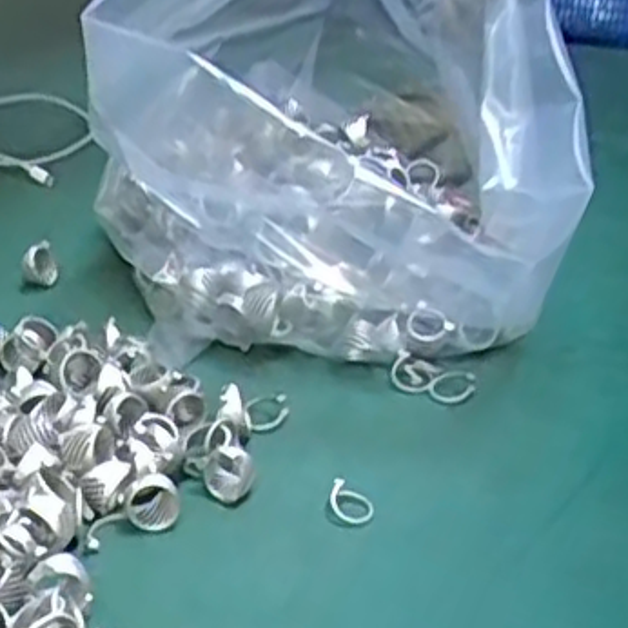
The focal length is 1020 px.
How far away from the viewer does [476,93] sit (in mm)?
636

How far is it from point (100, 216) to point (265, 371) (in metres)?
0.15

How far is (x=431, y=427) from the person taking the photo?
499 mm

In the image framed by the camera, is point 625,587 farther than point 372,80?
No

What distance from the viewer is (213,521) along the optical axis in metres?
0.43

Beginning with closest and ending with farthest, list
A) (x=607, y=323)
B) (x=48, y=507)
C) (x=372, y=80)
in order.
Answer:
1. (x=48, y=507)
2. (x=607, y=323)
3. (x=372, y=80)

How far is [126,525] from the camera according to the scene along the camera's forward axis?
0.41m

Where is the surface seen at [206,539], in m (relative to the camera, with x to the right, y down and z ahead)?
(-0.045, 0.095, 0.418)

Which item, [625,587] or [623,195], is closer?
[625,587]

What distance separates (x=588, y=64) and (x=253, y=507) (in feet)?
2.75

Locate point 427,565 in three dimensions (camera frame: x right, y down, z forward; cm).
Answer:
(4.6, 10.2, 40.5)

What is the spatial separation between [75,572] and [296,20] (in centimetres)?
47.4

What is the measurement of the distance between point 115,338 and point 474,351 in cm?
19.3

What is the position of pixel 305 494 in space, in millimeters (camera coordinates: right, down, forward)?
(-4, 80, 443)

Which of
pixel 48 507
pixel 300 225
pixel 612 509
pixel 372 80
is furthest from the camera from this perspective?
pixel 372 80

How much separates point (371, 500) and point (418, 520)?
23 millimetres

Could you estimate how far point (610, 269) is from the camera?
66.9 centimetres

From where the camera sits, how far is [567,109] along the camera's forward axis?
22.18 inches

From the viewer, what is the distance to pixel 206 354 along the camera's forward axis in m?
0.55

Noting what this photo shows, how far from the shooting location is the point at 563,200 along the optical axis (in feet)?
1.68

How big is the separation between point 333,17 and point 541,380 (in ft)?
0.95

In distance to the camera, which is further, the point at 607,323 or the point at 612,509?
the point at 607,323

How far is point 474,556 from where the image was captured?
410mm
